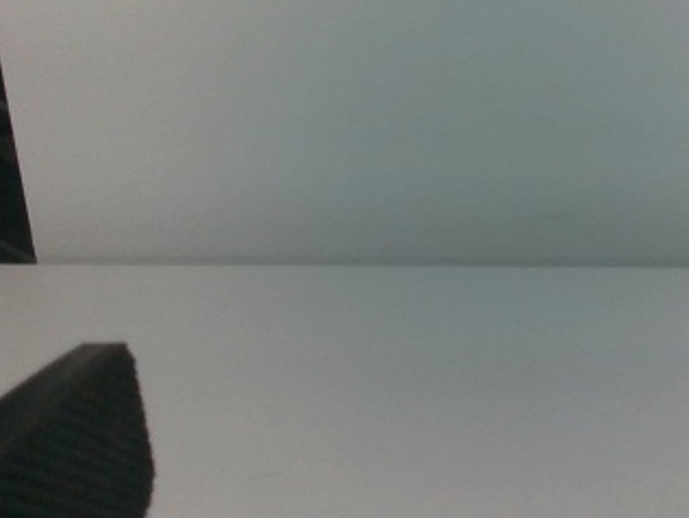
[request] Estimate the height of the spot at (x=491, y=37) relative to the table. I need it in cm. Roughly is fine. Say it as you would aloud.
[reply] Thirteen centimetres.
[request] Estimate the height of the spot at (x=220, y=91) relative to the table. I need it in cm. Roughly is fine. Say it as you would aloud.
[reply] Ten centimetres.
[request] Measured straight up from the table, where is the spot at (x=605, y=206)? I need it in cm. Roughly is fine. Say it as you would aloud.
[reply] Two centimetres.
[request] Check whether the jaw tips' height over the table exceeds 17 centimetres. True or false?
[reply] True.
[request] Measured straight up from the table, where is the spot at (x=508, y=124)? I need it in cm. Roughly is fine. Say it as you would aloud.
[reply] Eight centimetres.
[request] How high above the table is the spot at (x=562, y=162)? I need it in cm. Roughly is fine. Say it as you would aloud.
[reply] Five centimetres.
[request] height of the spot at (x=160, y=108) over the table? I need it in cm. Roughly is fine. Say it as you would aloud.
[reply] Nine centimetres.
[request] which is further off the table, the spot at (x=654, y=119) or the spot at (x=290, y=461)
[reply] The spot at (x=654, y=119).
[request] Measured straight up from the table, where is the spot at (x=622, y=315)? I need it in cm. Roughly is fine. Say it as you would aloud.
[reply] Zero centimetres.
